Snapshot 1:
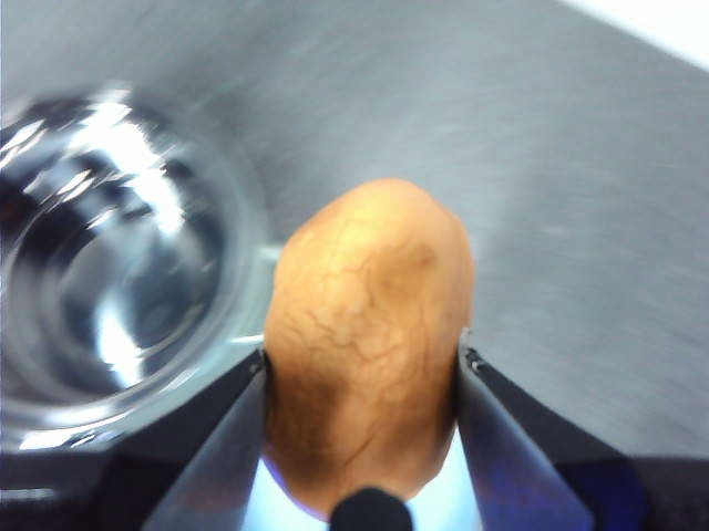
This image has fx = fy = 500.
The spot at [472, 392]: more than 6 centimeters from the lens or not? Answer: Yes.
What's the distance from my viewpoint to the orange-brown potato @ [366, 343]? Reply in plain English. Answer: 10.7 centimeters or so.
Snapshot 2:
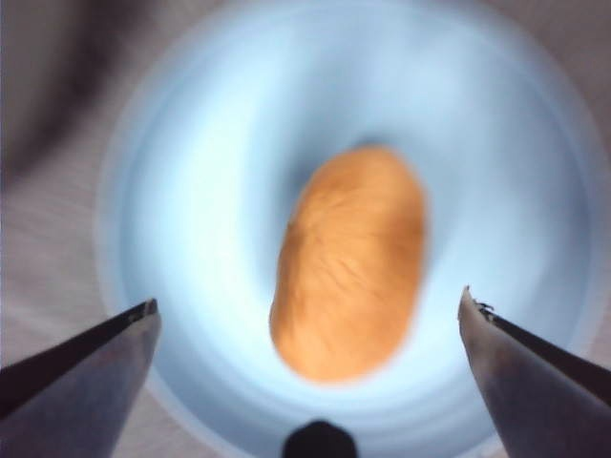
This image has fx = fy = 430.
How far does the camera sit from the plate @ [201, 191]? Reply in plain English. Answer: Roughly 19.1 centimeters.
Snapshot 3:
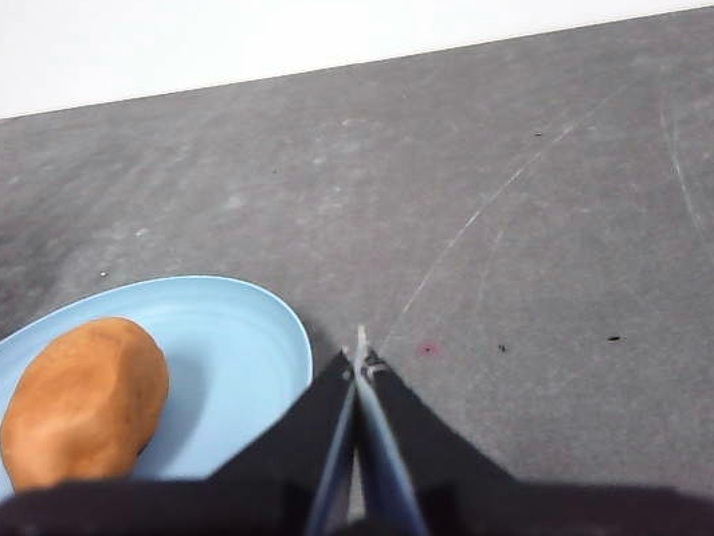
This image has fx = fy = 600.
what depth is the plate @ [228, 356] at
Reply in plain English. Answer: Close to 32.9 centimeters.
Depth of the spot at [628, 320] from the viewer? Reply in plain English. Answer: I'd estimate 30.4 centimeters.
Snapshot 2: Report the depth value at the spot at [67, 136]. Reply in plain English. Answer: Estimated at 19.6 centimeters.
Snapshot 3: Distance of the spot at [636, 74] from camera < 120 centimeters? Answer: Yes.
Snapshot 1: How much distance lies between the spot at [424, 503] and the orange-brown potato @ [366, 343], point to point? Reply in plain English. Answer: Looks like 36.9 centimeters.
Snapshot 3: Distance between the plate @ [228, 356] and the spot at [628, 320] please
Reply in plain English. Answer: The distance is about 20.7 centimeters.
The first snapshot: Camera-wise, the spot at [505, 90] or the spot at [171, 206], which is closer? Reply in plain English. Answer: The spot at [171, 206] is nearer.
